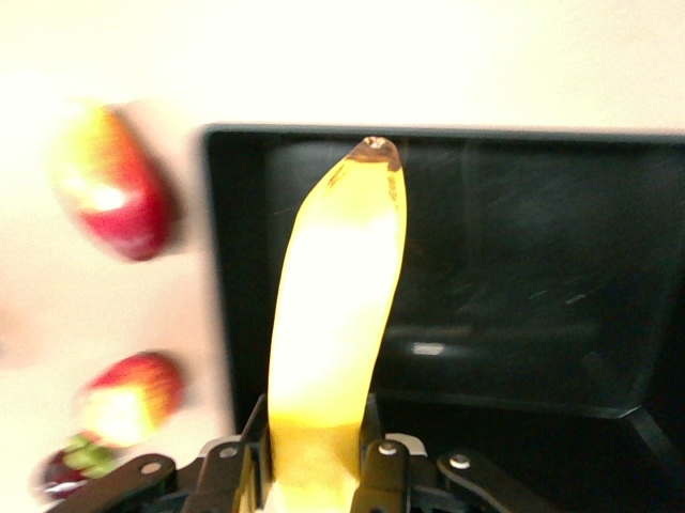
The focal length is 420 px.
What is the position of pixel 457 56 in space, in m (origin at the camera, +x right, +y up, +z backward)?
(0.073, 0.134, -0.269)

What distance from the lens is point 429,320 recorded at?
1.106 feet

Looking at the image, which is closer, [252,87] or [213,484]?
[213,484]

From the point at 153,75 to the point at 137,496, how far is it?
293 mm

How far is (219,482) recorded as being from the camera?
0.10 metres

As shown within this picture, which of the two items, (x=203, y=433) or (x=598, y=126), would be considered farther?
(x=203, y=433)

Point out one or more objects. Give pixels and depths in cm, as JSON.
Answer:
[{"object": "apple", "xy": [134, 395], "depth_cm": 33.9}, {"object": "box", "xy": [535, 267], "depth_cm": 31.0}, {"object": "curved yellow banana", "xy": [337, 310], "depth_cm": 12.0}, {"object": "dark mangosteen", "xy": [70, 470], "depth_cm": 40.1}]

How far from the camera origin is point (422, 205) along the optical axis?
0.30 meters

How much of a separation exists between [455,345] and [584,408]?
12.1cm

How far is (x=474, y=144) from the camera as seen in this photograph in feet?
0.94

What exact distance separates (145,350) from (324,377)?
32.7 cm

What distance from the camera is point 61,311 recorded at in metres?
0.39

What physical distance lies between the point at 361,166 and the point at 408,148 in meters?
0.18

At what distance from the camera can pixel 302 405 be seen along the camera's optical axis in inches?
5.05

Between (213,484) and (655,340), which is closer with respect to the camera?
(213,484)

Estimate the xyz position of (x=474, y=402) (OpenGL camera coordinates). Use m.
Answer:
(0.111, -0.121, -0.355)

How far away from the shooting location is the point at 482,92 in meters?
0.27

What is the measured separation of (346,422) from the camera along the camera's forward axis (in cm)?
13.0
